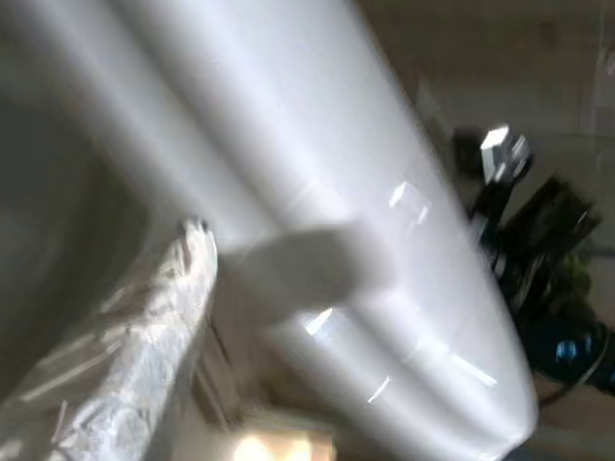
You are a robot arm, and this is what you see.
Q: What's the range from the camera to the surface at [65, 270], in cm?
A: The depth is 45.6 cm.
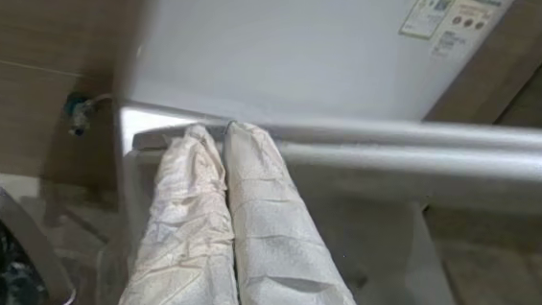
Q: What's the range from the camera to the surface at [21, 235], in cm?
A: The depth is 75.5 cm.
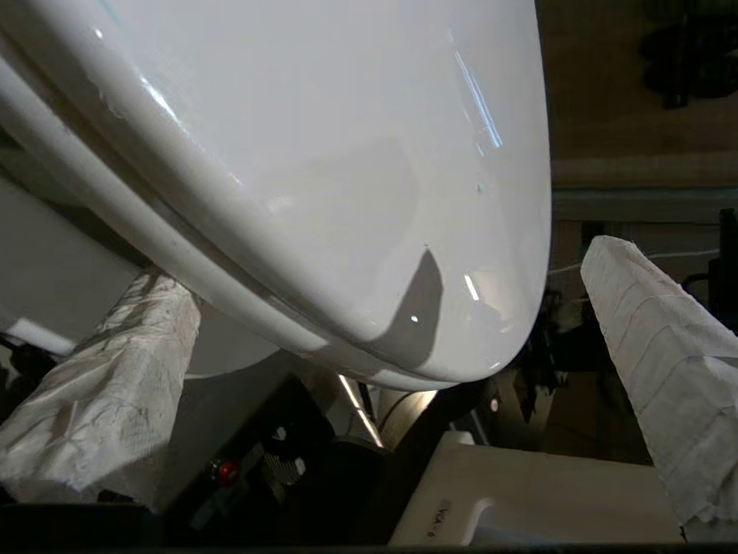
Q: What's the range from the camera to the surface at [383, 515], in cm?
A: The depth is 39.4 cm.
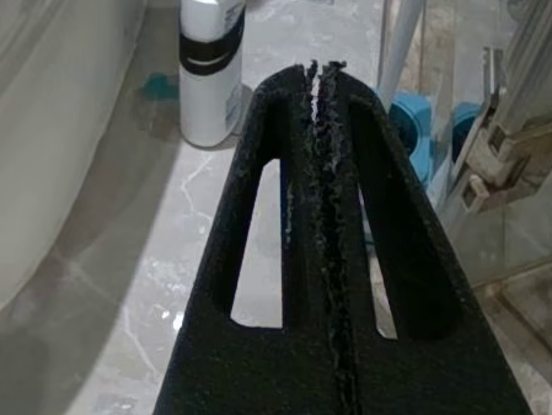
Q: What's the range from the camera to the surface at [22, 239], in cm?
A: The depth is 72.0 cm.
